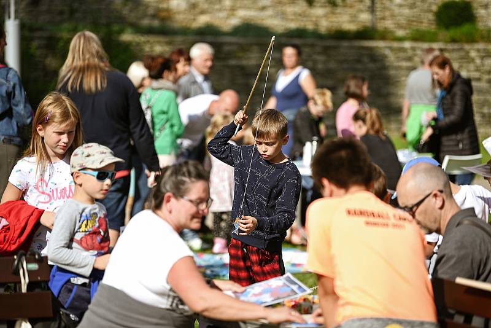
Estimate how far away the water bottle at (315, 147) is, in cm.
1535.2
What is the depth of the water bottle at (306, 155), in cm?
1527.3
